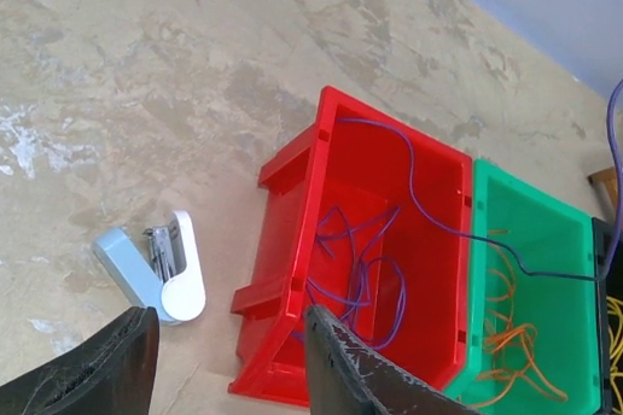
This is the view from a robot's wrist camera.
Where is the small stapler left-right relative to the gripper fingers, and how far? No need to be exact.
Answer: It comes to 2 in to the left.
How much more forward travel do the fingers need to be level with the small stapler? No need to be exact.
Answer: It's 4 in.
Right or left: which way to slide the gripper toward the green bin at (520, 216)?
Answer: That's right.
